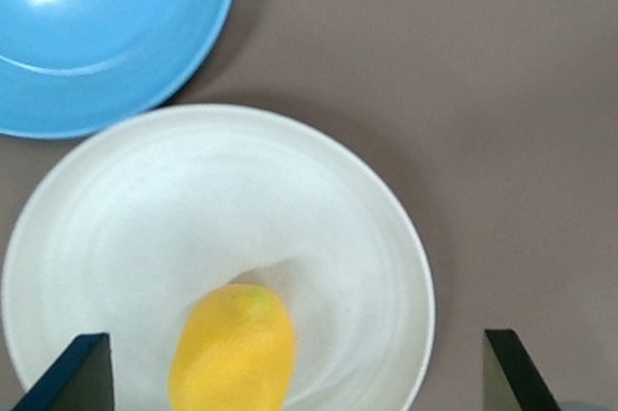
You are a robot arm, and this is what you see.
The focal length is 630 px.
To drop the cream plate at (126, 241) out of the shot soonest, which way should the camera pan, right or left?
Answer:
right
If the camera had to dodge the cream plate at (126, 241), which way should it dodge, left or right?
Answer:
right
